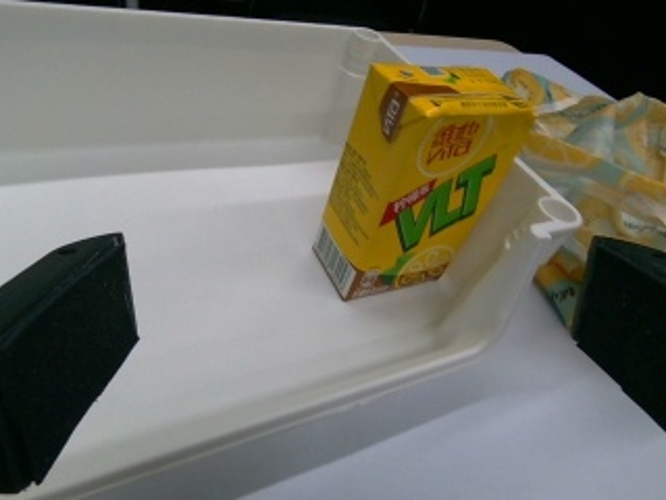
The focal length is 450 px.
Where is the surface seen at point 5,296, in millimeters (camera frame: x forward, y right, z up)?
(65, -49, -7)

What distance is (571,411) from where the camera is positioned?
0.221m

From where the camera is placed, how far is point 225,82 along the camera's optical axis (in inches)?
10.70

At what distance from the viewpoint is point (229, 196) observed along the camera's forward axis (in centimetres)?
26.6

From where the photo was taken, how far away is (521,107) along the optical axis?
0.598ft

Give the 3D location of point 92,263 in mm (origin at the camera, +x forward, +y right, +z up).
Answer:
(77, -42, -2)

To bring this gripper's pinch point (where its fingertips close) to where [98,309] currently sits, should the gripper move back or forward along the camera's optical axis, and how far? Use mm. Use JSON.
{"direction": "back", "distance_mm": 34}

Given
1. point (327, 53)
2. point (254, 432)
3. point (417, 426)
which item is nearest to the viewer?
point (254, 432)

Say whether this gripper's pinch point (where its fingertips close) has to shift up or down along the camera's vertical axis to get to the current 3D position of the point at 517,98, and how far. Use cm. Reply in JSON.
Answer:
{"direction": "up", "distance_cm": 6.9}

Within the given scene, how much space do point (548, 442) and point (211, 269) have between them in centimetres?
17.8

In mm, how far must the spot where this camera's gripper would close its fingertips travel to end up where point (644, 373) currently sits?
59

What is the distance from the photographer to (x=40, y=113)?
237 mm

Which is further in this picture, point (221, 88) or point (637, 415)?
point (221, 88)

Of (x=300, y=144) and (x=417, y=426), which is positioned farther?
(x=300, y=144)

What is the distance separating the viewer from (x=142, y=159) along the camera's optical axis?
270 millimetres

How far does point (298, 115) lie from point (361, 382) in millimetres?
202

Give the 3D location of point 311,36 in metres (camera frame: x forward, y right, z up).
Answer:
(0.277, -0.014, 0.132)

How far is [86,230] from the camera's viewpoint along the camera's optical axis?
0.729ft

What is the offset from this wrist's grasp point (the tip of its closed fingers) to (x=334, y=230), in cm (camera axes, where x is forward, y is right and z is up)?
(11.4, -0.8, 1.6)

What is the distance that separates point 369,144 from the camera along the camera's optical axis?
0.191 metres

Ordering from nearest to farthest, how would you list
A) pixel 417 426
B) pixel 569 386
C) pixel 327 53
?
pixel 417 426, pixel 569 386, pixel 327 53

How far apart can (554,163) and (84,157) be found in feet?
0.865

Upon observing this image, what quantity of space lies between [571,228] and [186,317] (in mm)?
168

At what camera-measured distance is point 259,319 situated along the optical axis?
211 millimetres

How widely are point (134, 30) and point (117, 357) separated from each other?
21.0 cm

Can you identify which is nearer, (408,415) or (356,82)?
(408,415)

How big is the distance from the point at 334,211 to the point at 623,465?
178 mm
